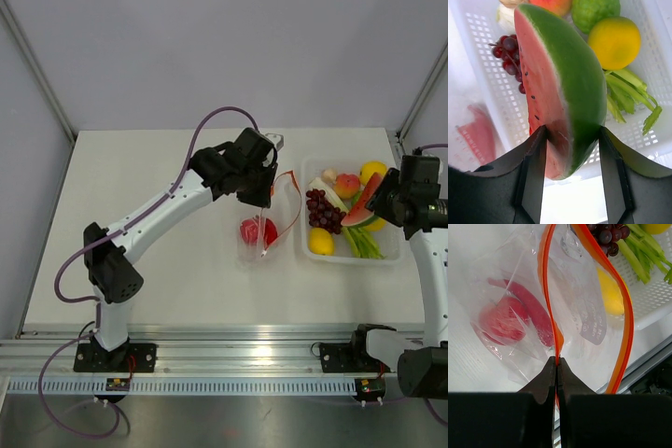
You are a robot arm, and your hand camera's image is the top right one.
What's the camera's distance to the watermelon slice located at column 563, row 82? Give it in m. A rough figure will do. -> about 0.11 metres
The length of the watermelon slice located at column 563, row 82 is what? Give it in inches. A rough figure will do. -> about 4 inches
